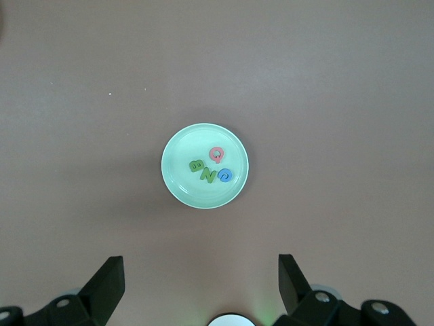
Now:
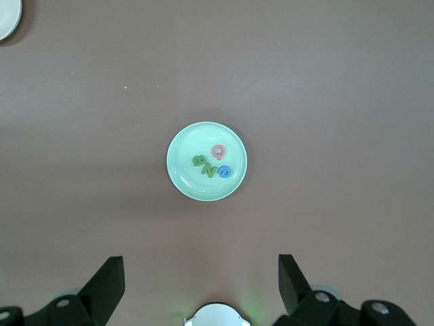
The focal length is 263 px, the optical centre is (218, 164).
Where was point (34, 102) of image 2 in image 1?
[14, 118]
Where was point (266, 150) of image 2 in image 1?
[268, 148]
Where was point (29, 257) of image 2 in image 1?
[27, 281]
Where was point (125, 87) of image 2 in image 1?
[110, 93]
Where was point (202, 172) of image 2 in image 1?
[201, 177]
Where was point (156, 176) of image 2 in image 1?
[152, 186]
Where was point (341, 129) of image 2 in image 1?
[348, 119]
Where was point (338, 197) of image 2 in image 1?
[350, 192]
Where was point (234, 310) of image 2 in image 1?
[248, 319]
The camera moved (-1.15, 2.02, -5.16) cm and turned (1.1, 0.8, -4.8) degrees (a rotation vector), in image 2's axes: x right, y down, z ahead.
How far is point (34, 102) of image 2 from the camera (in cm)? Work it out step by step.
Match in image 1: (14, 118)
Lens distortion: small
With the camera's turn undone = (14, 118) rotated by (-1.1, -0.8, 4.8) degrees = (13, 106)
Shift in x = 13 - 34 = -21 px
Pixels from centre = 13 - 218 = -205 px
Depth = (focal length × move right - pixels from centre × move ahead) / shift = (263 × (-1.15) - (-205) × (-5.16)) / (-21) = (-302.45 - 1057.8) / (-21) = -1360.25 / (-21) = 64.8 cm
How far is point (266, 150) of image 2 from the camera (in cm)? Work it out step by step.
Match in image 1: (268, 148)
Lens distortion: small
With the camera's turn undone = (268, 148) rotated by (-1.1, -0.8, 4.8) degrees = (265, 157)
Shift in y = 157 - 150 = 7 px, too small to triangulate
Depth ≈ 66.5 cm
